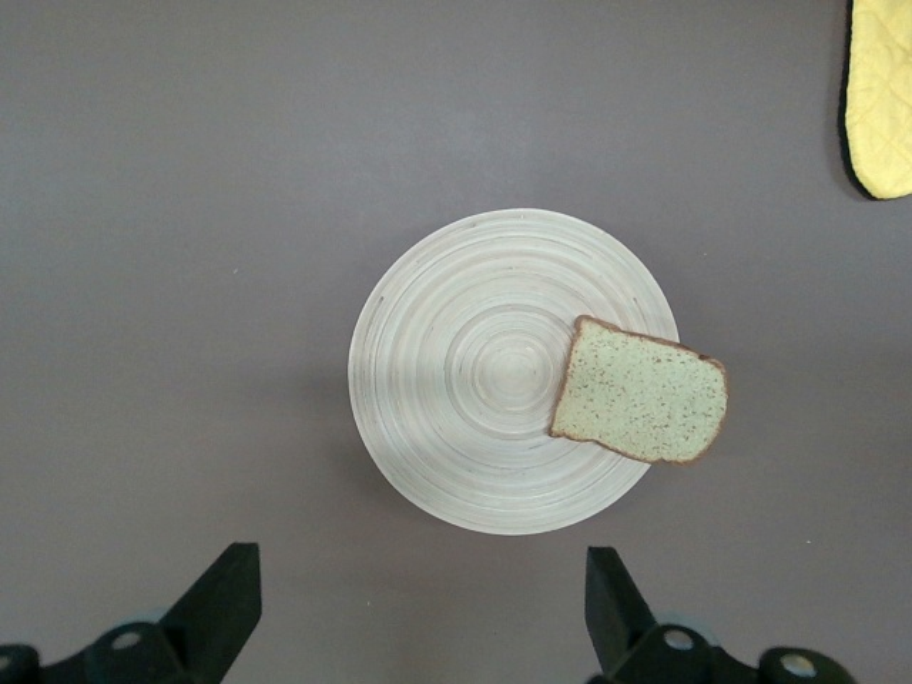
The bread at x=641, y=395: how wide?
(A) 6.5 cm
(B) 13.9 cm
B

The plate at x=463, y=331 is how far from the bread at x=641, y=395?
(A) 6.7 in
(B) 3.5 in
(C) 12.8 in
A

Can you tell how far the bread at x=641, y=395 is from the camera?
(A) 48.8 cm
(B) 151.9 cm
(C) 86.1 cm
A

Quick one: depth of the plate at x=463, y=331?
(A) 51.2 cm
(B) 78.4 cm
A

